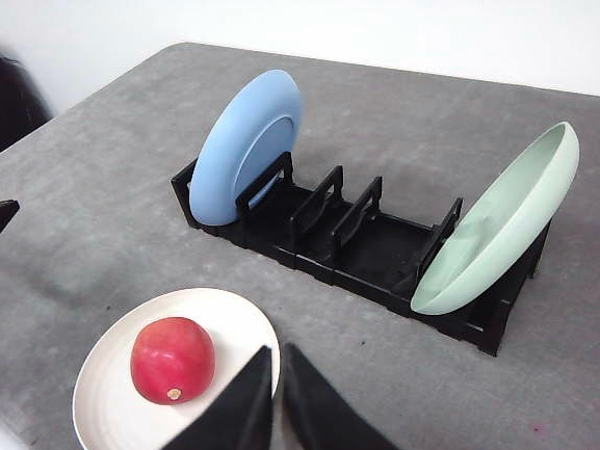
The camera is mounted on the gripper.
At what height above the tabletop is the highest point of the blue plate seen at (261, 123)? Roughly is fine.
~0.19 metres

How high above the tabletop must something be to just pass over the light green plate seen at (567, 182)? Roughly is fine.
~0.18 metres

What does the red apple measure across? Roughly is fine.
~0.07 metres

